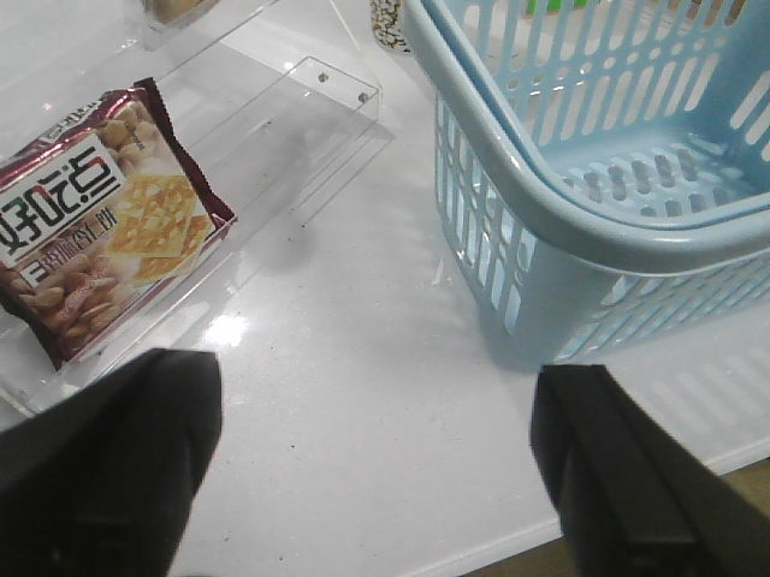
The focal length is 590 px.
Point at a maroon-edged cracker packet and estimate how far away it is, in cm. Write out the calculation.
Location: (111, 213)
Endpoints: (38, 138), (153, 297)
Size in pixels = √((153 - 38)² + (297 - 138)²) = 196 px
True size ≈ 11.7 cm
Depth = focal length · true size / size in pixels = 590 · 11.7 / 196 = 35.2 cm
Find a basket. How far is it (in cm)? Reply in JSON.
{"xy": [603, 126], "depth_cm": 48.8}
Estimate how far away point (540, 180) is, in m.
0.233
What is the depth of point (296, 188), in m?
0.474
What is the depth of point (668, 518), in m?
0.071
